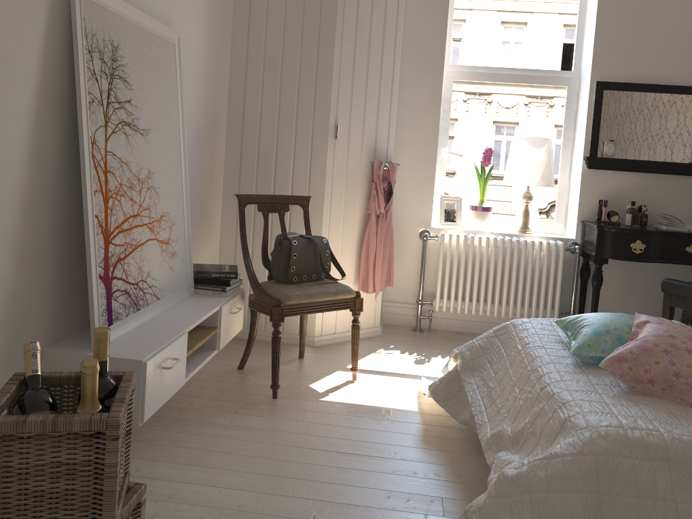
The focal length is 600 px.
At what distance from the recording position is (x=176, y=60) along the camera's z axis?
8.35 feet

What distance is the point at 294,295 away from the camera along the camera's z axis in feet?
9.20

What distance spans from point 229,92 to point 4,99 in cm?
196

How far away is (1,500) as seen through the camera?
49.3 inches

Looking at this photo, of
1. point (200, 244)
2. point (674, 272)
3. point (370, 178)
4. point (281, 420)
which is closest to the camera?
point (281, 420)

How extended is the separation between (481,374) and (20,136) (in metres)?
1.81

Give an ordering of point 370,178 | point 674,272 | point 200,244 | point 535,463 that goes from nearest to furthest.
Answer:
point 535,463 → point 200,244 → point 370,178 → point 674,272

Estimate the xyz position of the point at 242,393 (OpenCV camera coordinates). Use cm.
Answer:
(-48, 61, 283)

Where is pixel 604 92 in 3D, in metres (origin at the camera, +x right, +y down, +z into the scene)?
(1.68, -1.09, 3.81)

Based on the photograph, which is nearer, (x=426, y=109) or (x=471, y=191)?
(x=426, y=109)

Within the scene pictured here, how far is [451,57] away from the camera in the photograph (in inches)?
164

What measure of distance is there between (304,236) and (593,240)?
1868 millimetres

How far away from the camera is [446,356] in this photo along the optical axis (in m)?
3.60

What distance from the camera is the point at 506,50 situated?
411 cm

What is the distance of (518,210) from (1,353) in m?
3.40

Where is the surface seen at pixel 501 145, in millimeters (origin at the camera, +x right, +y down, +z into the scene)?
(1101, -803, 4182)

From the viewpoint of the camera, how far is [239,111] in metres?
3.44

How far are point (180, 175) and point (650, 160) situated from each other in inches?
116

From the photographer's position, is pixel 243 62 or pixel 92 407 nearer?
pixel 92 407

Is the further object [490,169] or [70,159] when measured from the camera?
[490,169]

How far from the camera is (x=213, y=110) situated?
3210mm

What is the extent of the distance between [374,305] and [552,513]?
2.52m

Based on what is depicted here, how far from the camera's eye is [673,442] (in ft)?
4.66
